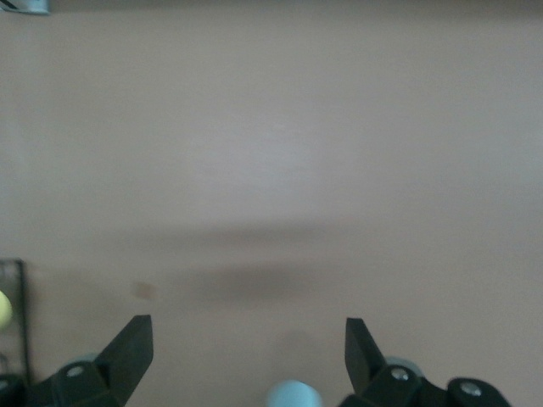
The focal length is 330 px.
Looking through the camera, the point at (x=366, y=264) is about 0.52 metres away.
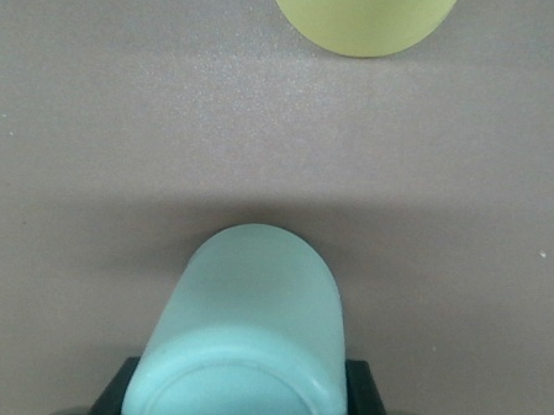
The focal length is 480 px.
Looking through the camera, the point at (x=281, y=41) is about 0.18 metres away.
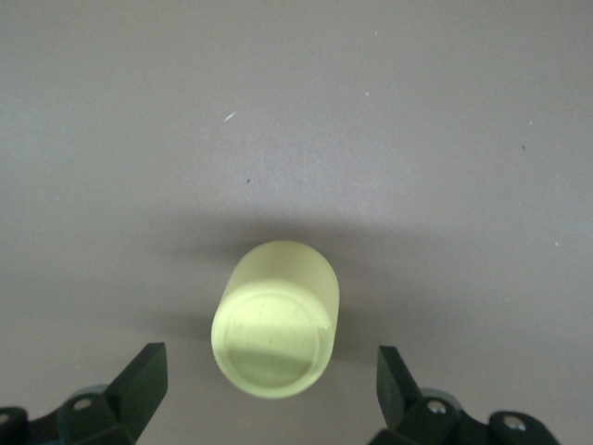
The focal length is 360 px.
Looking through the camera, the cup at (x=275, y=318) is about 0.16 metres away.
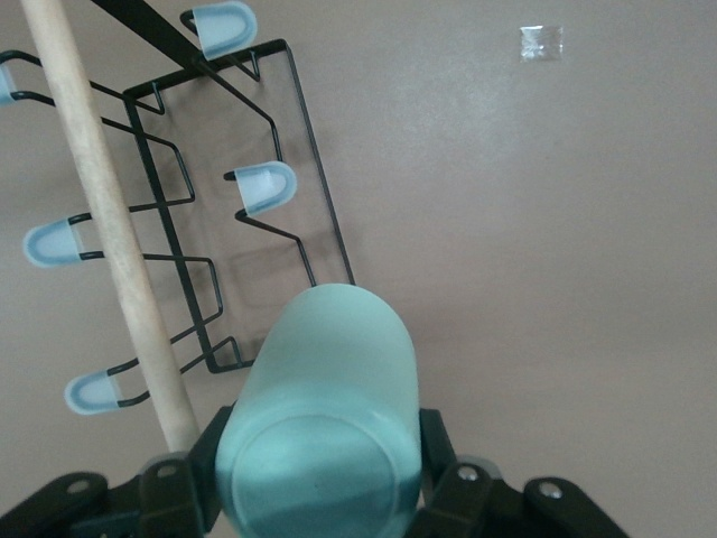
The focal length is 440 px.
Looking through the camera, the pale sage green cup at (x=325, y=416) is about 0.11 metres away.
